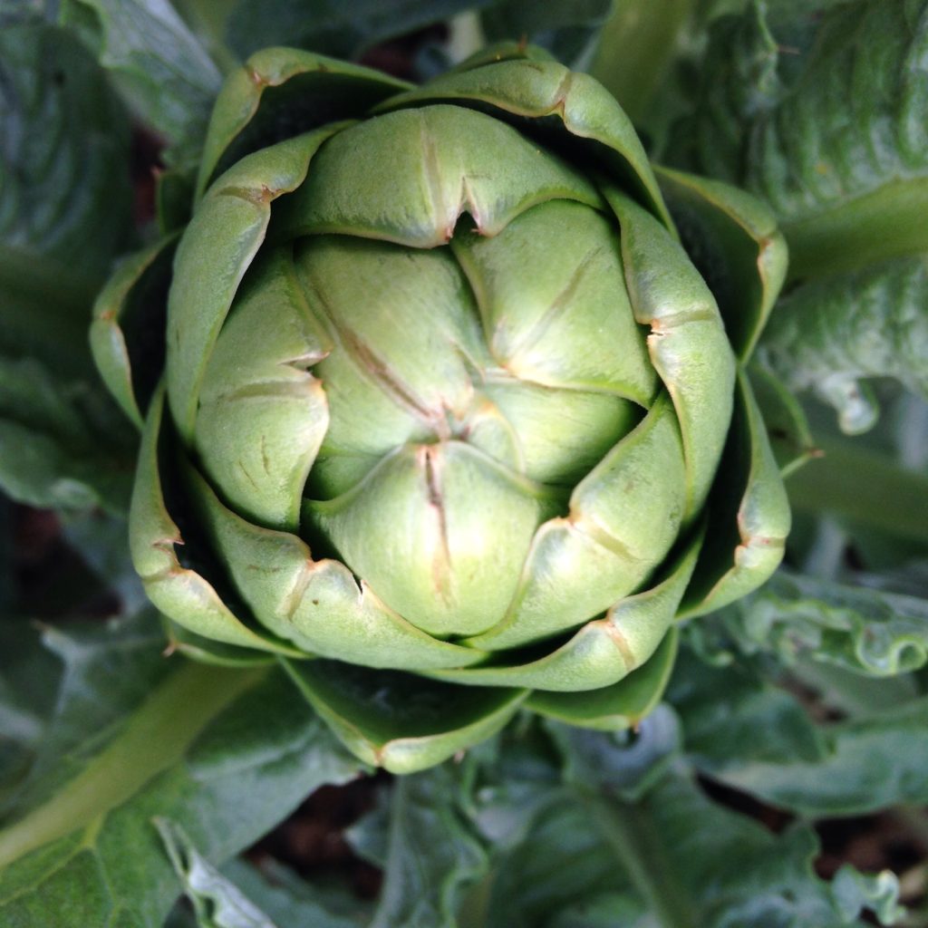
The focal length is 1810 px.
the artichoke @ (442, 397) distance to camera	24 centimeters
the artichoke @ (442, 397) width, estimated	10 centimeters
